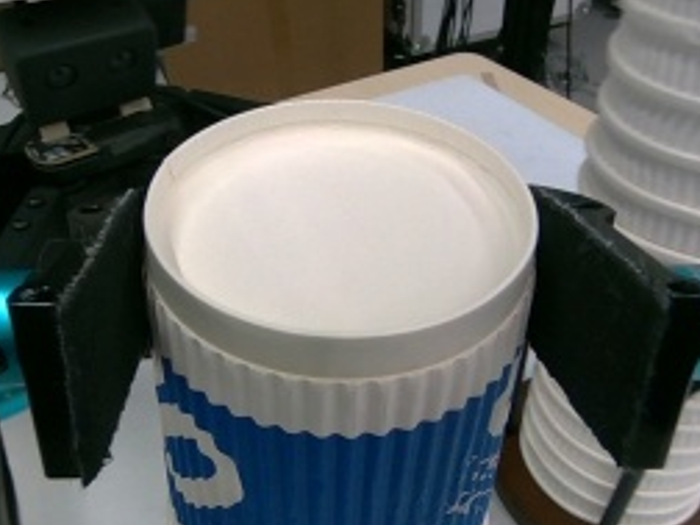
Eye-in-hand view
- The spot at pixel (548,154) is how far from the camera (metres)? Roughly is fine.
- 0.54 m
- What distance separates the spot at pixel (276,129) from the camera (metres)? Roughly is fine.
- 0.11 m
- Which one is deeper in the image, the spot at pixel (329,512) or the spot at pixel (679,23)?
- The spot at pixel (679,23)
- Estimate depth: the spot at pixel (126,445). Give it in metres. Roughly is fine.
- 0.32 m
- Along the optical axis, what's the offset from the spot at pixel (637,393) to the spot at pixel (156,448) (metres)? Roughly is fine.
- 0.24 m
